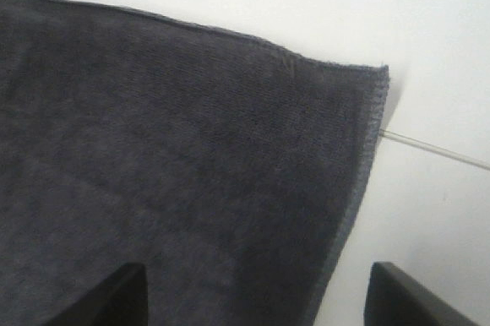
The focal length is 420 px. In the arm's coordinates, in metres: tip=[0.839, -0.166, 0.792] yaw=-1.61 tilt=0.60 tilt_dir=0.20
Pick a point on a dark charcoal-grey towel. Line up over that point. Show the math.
Dark charcoal-grey towel: pixel (200, 154)
Spot straight below the gripper: (275, 287)
Gap right in the image ≈ -0.035 m
Gap up in the image ≈ 0.062 m
Image right, in the arm's axes = (cos(yaw), sin(yaw)) = (cos(-1.61), sin(-1.61)) = (-0.039, -0.999)
Image up, in the arm's axes = (-sin(yaw), cos(yaw)) = (0.999, -0.039)
Move = gap right · image right + gap up · image up = -0.035 · (-0.039, -0.999) + 0.062 · (0.999, -0.039) = (0.063, 0.033) m
New position = tip + move = (0.839, -0.166) + (0.063, 0.033) = (0.902, -0.133) m
Distance to move = √(0.063² + 0.033²) = 0.071 m
Lined up before the move (within 0.02 m)? 0.071 ≥ 0.02, so no
